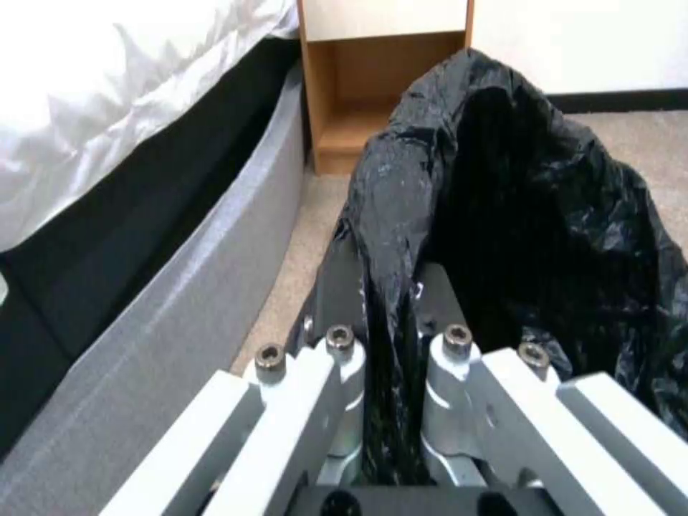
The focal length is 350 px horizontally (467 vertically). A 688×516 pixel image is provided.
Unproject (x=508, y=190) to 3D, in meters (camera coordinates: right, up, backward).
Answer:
(0.096, 0.029, -0.203)

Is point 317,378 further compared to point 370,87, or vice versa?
point 370,87

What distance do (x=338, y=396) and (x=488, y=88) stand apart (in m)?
0.12

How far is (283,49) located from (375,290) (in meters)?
0.93

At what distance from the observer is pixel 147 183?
0.43 metres

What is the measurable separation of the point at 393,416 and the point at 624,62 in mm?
1296

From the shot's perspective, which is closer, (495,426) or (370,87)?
(495,426)

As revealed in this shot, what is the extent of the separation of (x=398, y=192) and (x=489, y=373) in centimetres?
5.8

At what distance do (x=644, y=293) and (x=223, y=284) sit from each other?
50.2 cm

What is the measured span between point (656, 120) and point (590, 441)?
133.6 centimetres

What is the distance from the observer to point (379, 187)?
12.3cm

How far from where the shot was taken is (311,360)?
0.274 ft

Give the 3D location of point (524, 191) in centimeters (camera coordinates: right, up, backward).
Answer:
(10.7, 2.9, -20.6)

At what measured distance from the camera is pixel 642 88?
1034mm

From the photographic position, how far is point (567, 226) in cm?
21.6

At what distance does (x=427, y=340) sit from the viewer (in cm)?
9.3

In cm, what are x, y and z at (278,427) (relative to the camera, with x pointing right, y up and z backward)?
(-1.3, -2.5, -6.8)

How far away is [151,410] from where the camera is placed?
1.436ft

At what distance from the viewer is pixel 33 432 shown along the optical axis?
0.33 m

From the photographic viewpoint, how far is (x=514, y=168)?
0.639 ft

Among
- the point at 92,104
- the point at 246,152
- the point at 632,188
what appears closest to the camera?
the point at 632,188

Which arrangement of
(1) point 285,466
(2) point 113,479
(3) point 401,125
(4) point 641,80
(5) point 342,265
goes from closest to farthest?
(1) point 285,466, (5) point 342,265, (3) point 401,125, (2) point 113,479, (4) point 641,80

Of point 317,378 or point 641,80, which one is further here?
point 641,80
